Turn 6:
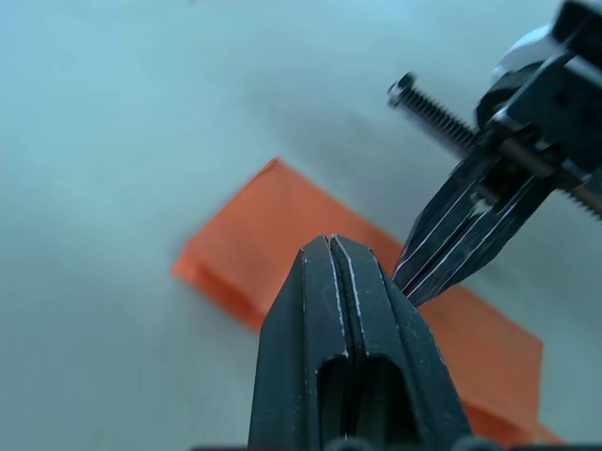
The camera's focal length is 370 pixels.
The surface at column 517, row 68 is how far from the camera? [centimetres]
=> 14.4
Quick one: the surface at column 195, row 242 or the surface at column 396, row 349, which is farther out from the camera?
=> surface at column 195, row 242
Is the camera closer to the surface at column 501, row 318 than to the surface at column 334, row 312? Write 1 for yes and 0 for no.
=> 0
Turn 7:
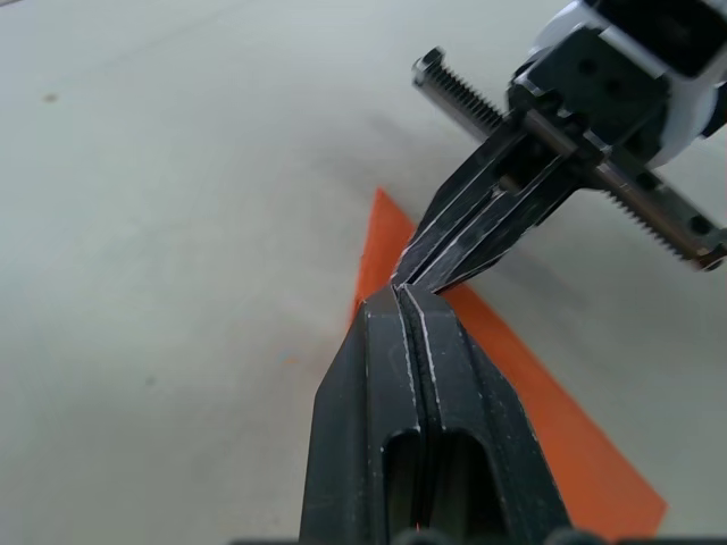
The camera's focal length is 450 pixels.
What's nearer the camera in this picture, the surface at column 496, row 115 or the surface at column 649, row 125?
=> surface at column 649, row 125
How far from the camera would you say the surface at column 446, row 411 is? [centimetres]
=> 6.0
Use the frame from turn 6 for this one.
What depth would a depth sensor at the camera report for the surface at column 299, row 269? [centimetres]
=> 7.7
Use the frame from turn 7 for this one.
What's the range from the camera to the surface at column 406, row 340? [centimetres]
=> 7.0
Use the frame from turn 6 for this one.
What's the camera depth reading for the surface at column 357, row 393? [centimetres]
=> 6.1
